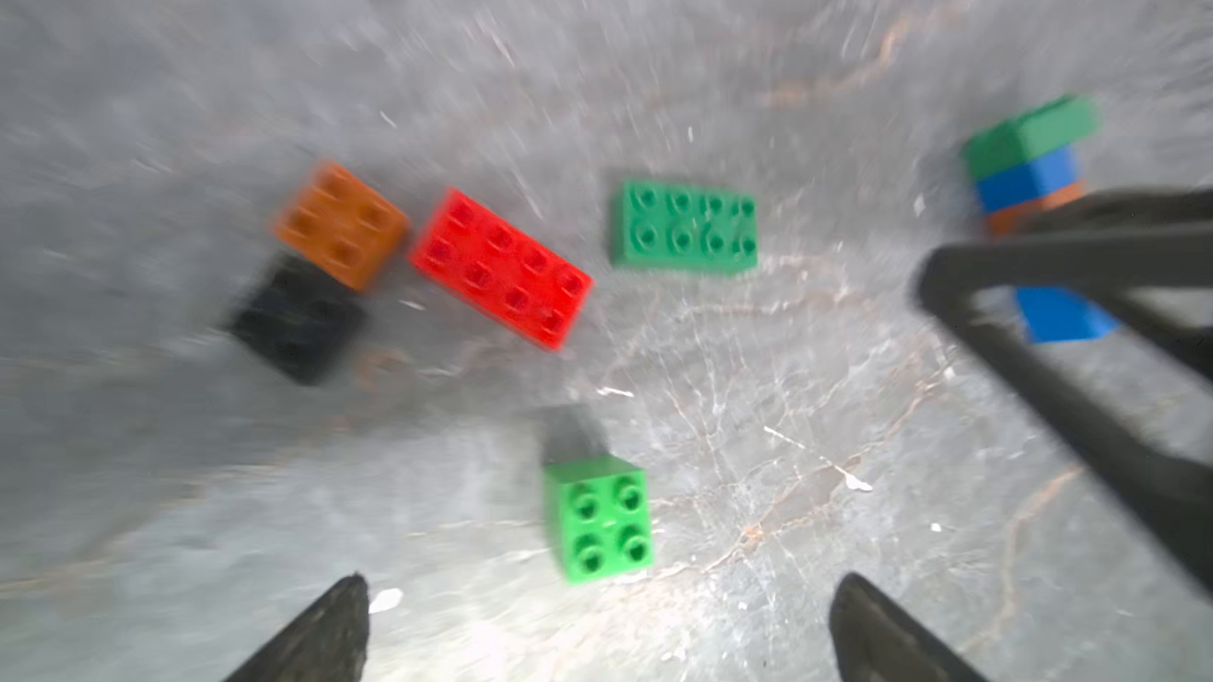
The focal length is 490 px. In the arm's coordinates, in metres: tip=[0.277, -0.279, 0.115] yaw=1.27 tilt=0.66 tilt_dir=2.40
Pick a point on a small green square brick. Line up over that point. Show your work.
Small green square brick: at (598, 517)
Going straight down, the gripper lands at: (512, 486)
Gap right in the picture ~ 0.022 m
Gap up in the picture ~ -0.005 m
Picture right, in the arm's axes = (cos(yaw), sin(yaw)) = (cos(1.27), sin(1.27)) = (0.296, 0.955)
Picture up, in the arm's axes = (-sin(yaw), cos(yaw)) = (-0.955, 0.296)
Move = gap right * picture right + gap up * picture up = 0.022 * (0.296, 0.955) + (-0.005) * (-0.955, 0.296) = (0.011, 0.020) m
Target = tip + move = (0.277, -0.279) + (0.011, 0.020) = (0.288, -0.259) m
Length of the move = sqrt(0.011**2 + 0.020**2) = 0.023 m
Lined up already (within 0.02 m)? 0.023 >= 0.02, so no
